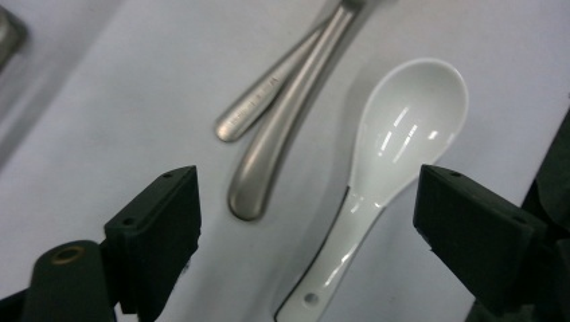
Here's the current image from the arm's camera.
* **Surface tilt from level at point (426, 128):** 8 deg
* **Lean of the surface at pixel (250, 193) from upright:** 87 deg
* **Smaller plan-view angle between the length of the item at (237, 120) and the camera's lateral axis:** 48 deg
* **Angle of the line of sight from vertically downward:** 7 deg
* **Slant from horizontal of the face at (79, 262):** 64 deg
